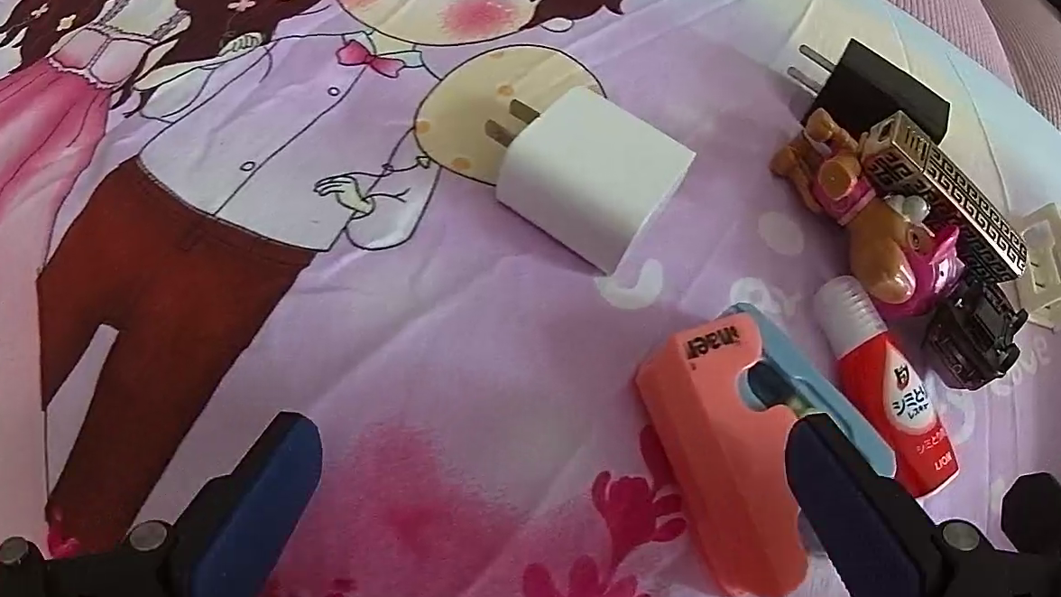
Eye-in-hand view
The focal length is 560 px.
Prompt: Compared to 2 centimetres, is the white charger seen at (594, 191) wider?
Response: Yes

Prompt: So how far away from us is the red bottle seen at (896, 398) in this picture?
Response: Around 14 centimetres

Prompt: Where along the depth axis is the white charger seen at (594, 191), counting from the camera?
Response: Around 14 centimetres

